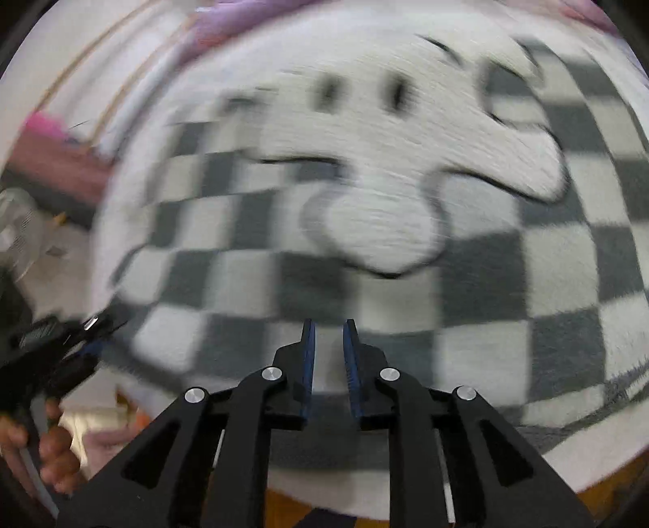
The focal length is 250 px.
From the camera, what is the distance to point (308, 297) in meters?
0.159

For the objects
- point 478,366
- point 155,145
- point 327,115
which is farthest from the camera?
point 155,145

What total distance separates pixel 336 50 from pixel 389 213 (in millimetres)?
263

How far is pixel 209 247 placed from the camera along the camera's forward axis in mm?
213

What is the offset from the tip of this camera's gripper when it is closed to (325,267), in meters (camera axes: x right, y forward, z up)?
(0.000, 0.031, 0.034)

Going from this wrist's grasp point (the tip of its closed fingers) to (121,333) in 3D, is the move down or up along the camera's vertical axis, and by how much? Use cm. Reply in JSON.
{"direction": "down", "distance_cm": 3.1}

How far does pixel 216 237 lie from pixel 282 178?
80 millimetres

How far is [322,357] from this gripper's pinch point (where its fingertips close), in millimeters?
25

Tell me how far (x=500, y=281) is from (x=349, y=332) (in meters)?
0.090

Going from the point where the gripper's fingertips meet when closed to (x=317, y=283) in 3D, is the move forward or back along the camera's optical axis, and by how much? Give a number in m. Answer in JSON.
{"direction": "forward", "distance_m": 0.031}

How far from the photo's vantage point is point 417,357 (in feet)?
0.405

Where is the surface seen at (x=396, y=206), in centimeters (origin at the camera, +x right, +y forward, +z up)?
(4.7, 15.2, 3.7)

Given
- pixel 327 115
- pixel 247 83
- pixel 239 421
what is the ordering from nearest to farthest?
pixel 239 421 < pixel 327 115 < pixel 247 83

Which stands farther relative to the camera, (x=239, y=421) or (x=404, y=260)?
(x=404, y=260)

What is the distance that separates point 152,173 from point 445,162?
420 millimetres

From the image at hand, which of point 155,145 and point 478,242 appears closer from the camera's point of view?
point 478,242

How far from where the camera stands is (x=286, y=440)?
139mm

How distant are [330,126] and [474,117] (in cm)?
12.2

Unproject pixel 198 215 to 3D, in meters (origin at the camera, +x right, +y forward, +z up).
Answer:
(-0.130, 0.234, 0.052)

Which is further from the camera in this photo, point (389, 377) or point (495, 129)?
point (495, 129)

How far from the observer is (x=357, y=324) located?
0.143 metres

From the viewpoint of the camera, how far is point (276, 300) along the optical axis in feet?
0.556

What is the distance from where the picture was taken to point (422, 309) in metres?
0.130

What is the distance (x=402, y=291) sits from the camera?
13.7 cm

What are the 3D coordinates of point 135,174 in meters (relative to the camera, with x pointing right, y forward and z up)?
(-0.366, 0.360, 0.175)

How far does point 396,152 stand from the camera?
0.530 feet

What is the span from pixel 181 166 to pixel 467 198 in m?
0.336
